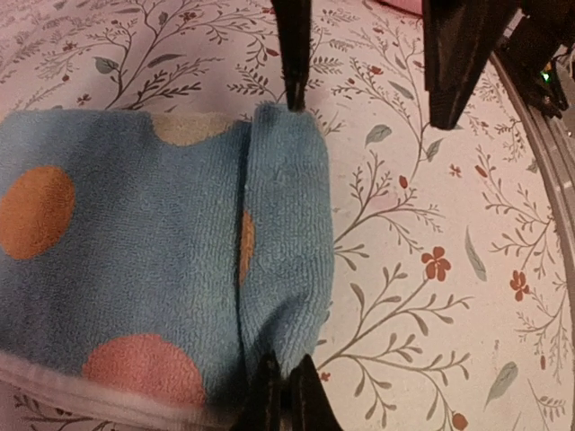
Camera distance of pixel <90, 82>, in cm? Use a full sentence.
Along the camera's viewing axis, pixel <90, 82> is 16.5cm out.

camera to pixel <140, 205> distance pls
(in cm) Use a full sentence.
The distance from the camera to pixel <140, 205> is 11.4cm.

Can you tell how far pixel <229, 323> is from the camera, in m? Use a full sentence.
The range from the camera to pixel <229, 323> is 0.097m.

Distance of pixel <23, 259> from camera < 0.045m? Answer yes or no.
no

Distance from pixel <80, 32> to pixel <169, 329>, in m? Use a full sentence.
The distance from pixel <169, 329> to pixel <80, 32> is 0.264m.

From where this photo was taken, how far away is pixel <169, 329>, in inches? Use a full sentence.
The distance between the lens and pixel <169, 329> is 3.6in.

